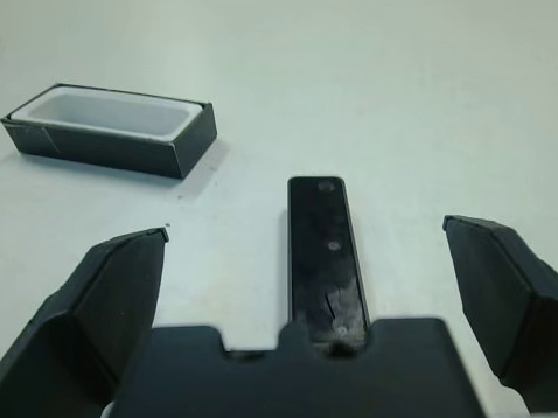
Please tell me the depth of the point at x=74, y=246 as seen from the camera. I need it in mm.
163mm.
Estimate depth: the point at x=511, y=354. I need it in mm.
73mm.
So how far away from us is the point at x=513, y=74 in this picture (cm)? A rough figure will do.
30cm.
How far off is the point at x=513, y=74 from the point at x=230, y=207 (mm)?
284mm.
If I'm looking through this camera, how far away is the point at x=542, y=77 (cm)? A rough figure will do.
30cm.
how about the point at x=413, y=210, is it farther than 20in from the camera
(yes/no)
No.
